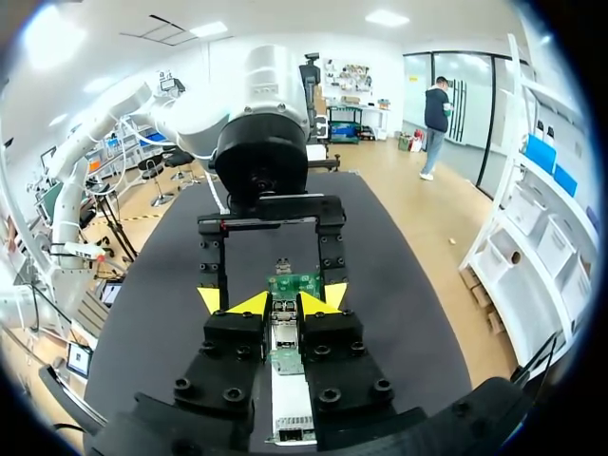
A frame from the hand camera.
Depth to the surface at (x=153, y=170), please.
Around 1987 mm
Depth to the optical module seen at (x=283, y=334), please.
Around 112 mm
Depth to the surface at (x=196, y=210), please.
Around 573 mm
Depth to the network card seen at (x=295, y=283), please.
Around 181 mm
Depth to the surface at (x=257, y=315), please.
Around 86 mm
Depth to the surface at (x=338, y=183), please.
Around 648 mm
